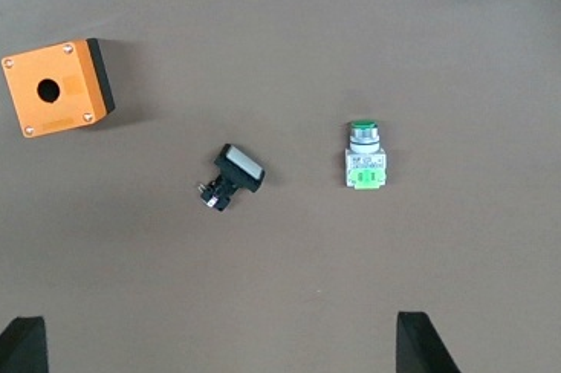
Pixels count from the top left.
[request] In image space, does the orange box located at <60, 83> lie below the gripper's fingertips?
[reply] no
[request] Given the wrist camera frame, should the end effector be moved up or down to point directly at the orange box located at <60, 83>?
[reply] up
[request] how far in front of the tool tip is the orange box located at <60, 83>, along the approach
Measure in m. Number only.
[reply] 0.371
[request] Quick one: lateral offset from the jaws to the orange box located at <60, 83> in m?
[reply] 0.172 left
